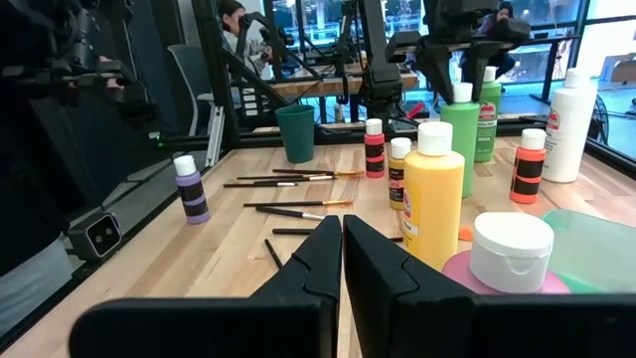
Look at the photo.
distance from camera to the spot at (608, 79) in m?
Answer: 3.61 m
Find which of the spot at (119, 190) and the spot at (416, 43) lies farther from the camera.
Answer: The spot at (119, 190)
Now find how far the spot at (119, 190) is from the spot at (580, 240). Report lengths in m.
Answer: 3.02 m
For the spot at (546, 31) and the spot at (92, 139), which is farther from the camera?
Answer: The spot at (546, 31)
